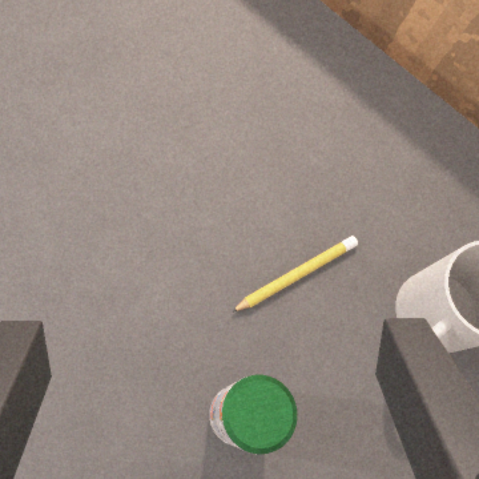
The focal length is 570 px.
For the fingers to line up with the can, the hand should shift 29 mm to the right.
To center on the pen, the arm must translate right.
In its own frame, the gripper should go toward pixel column 153, row 433 by 53 mm to the left and 300 mm down.
Aligning the TCP with pixel column 133, row 301 requires a shift to the left.
In camera coordinates, the pen has a depth of 554 mm.
The z-distance from the camera to the can is 393 mm.
